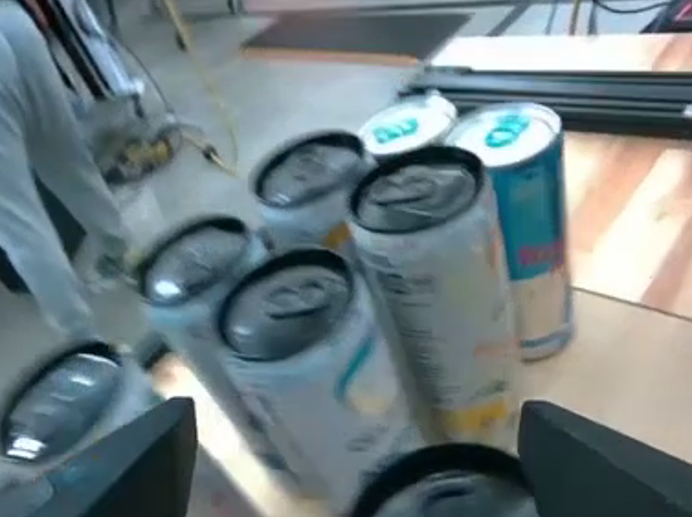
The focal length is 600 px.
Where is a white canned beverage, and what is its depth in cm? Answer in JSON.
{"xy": [309, 360], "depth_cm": 19.4}
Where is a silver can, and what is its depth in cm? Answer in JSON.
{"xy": [305, 178], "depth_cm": 26.6}
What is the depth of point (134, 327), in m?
2.016
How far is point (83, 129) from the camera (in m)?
3.235
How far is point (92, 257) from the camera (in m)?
2.455
